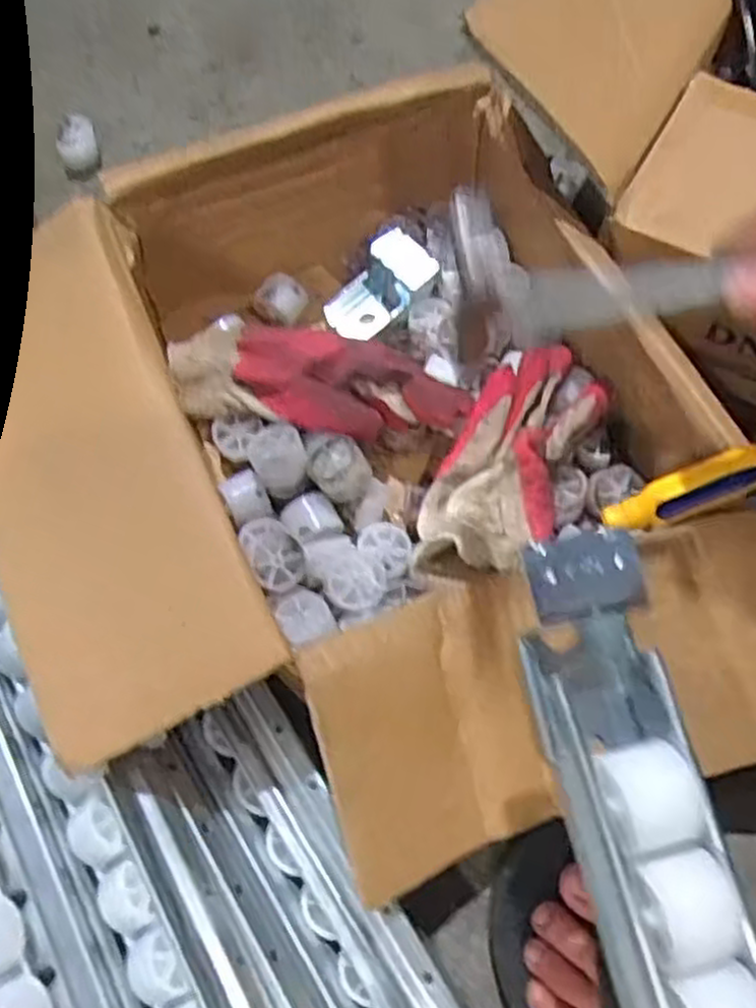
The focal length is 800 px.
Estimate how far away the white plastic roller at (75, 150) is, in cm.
70.0
